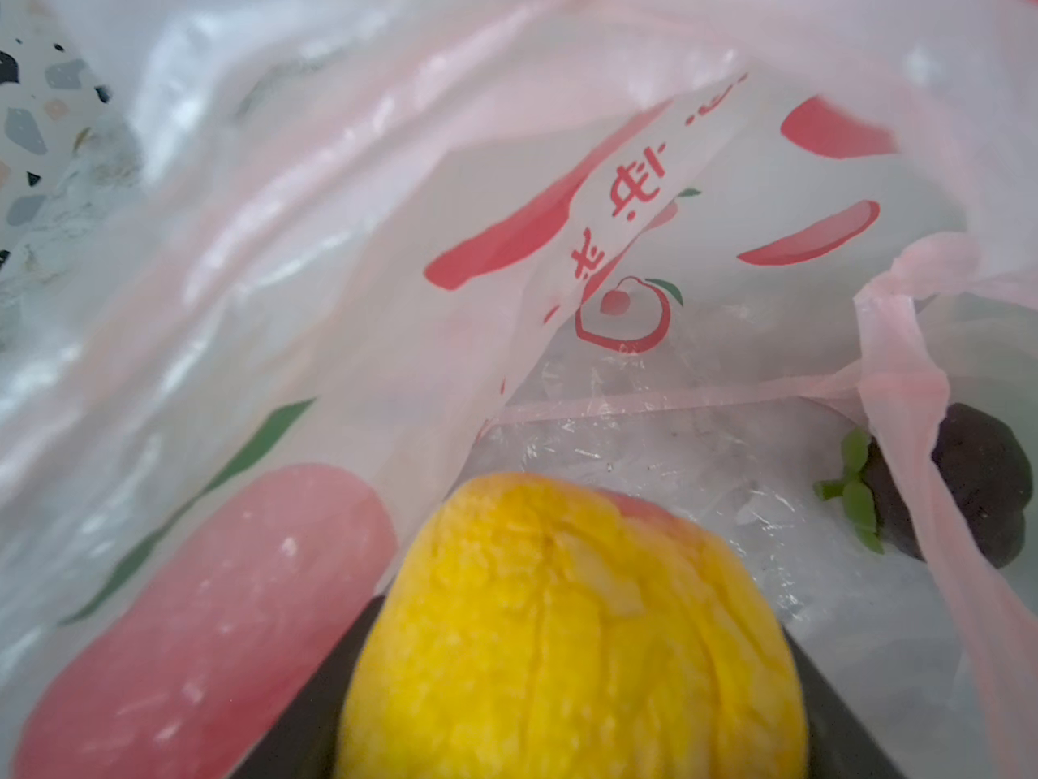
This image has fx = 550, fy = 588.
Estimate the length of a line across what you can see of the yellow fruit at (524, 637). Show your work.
True span ≈ 5.1 cm
Opposite edges: (368, 637), (784, 637)
Span in the image = 784 - 368 = 416 px
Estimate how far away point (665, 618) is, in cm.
6.3
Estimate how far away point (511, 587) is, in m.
0.063
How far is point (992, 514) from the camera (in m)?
0.191
